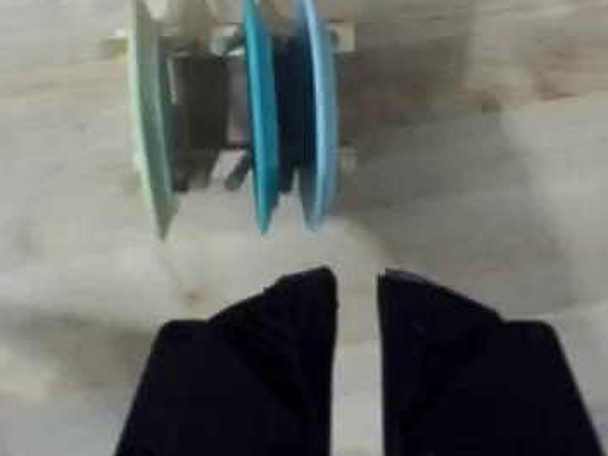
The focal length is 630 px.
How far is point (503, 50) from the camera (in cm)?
35.7
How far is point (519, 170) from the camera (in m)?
0.381
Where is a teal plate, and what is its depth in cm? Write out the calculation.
Position in the image: (258, 35)
Edges: (254, 0), (270, 219)
Size in pixels = √((270 - 254)² + (219 - 0)²) = 220 px
Real size ≈ 9.2 cm
Depth = focal length · real size / size in pixels = 630 · 9.2 / 220 = 26.3 cm
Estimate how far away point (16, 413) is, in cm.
42.7
